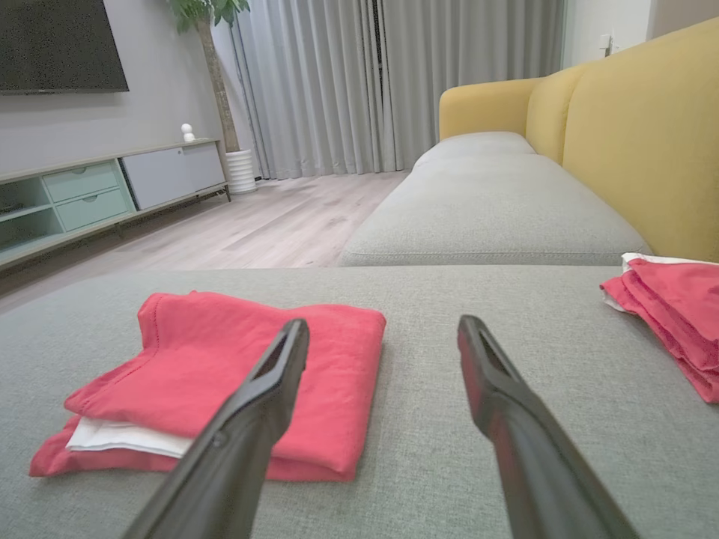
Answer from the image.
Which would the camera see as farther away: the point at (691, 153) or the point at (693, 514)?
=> The point at (691, 153).
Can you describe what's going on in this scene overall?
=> A gripper with two dark fingers is positioned over a grey sofa seat, with folded red and white fabric on the left and more at the right edge. Behind it is a living room with a yellow sofa backrest, grey curtains, a potted plant and a low TV cabinet.
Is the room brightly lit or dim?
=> Brightly and evenly lit
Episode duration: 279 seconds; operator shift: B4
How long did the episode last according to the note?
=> The episode lasted 279 seconds.
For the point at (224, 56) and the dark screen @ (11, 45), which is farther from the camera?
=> The point at (224, 56).
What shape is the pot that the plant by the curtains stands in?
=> It is a roughly cylindrical pot with a ribbed surface.
